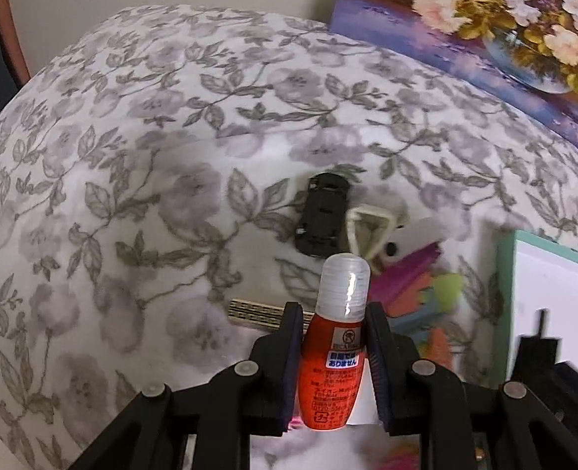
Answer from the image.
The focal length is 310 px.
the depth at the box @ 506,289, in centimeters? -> 20.2
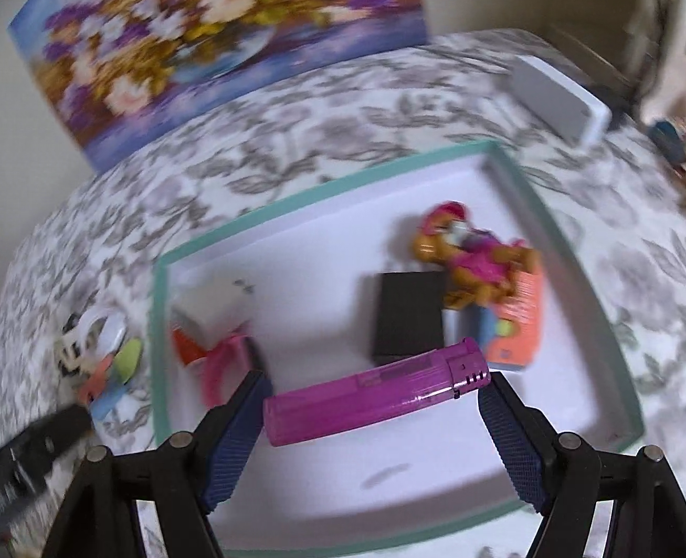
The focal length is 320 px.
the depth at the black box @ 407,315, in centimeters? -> 16.9
